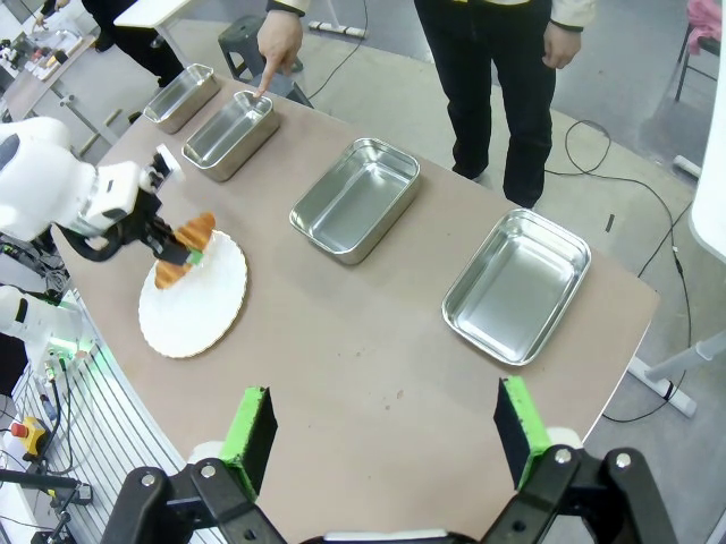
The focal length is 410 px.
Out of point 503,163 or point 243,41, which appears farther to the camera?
point 243,41

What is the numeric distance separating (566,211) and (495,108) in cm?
65.7

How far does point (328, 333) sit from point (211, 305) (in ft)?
0.665

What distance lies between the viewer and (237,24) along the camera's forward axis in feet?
6.664

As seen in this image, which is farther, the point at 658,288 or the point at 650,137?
the point at 650,137

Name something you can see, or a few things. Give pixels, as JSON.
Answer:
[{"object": "container", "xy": [233, 135]}, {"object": "end tray", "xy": [182, 95]}]

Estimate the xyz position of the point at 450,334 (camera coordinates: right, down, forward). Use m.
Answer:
(0.111, 0.070, 0.514)

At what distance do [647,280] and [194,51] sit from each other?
3420 millimetres

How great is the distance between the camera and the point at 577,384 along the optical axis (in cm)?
44.4

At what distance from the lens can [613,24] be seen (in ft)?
5.971

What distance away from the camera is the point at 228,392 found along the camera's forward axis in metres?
0.559

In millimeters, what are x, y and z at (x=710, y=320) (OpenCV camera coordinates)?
(1288, 149, 1130)

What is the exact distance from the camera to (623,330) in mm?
452

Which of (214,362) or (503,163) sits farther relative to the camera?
(503,163)

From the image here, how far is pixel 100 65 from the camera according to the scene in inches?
127.83

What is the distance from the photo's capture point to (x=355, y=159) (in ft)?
2.053

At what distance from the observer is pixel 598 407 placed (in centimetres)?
42.4

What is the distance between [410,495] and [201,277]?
0.465 metres
